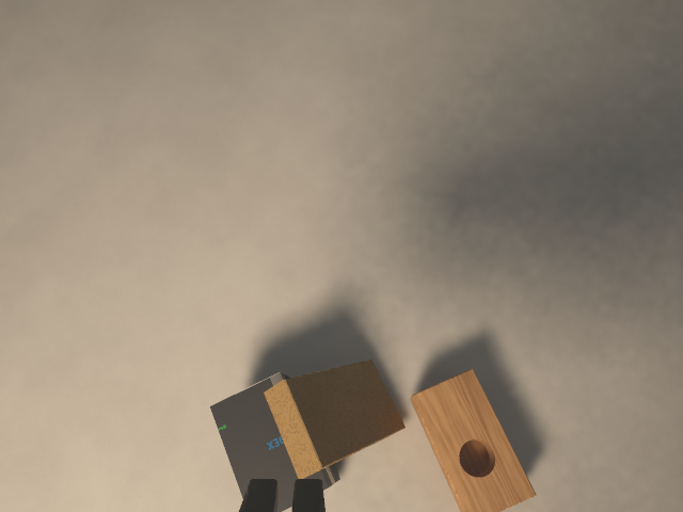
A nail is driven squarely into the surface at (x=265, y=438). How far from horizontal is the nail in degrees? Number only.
90

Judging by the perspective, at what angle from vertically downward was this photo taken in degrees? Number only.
20

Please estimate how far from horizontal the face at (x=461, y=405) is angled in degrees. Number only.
0

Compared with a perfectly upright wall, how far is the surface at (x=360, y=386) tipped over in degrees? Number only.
32

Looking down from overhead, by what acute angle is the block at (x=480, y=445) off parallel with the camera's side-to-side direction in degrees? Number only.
67

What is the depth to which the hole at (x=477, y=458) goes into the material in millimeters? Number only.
19

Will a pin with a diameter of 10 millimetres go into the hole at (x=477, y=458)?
Yep.

